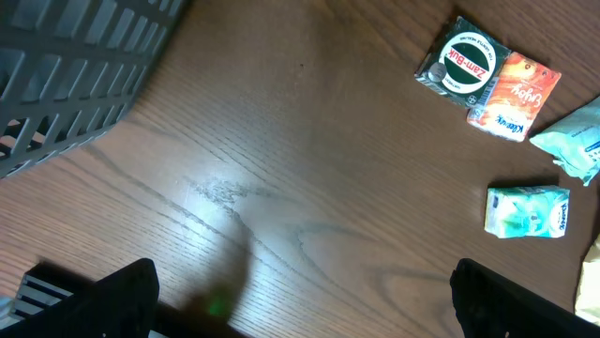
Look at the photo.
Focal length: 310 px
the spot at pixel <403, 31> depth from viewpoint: 0.302 m
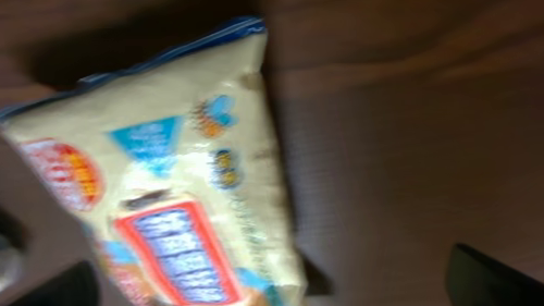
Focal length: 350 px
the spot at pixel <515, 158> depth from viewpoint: 0.221 m
